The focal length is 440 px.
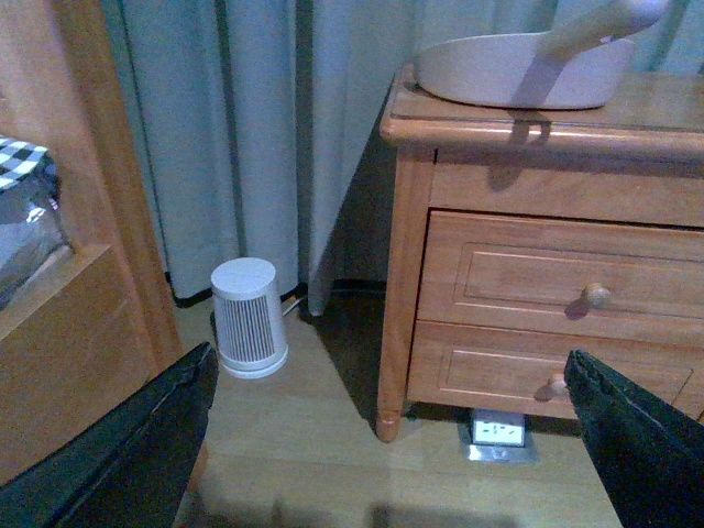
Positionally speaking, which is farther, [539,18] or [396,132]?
[539,18]

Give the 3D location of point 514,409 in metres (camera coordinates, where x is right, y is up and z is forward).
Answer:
(0.214, -0.184, 0.576)

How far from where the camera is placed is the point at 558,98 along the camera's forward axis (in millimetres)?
408

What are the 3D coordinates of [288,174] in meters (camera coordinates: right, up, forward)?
(-0.113, 0.172, 0.786)

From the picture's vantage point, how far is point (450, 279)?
0.476 meters

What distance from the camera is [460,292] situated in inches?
19.00

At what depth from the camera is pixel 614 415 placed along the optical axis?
3.32 inches

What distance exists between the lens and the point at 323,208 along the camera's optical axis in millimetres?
785

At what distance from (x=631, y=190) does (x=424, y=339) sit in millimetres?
265

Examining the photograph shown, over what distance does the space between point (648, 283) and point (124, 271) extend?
1.686 feet

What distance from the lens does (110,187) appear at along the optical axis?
366mm

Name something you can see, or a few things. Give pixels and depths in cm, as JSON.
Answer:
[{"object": "small white ribbed cylinder", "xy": [250, 317], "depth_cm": 75.5}, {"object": "floor socket", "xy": [497, 430], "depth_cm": 66.6}, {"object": "dustpan", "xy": [517, 72], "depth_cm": 40.0}]

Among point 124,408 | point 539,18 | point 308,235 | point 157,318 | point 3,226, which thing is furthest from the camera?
point 308,235

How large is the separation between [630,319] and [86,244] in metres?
0.546

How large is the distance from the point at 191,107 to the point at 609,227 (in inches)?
25.59

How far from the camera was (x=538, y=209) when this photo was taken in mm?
422

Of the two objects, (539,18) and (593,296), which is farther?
(539,18)

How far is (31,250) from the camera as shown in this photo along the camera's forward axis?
327 millimetres
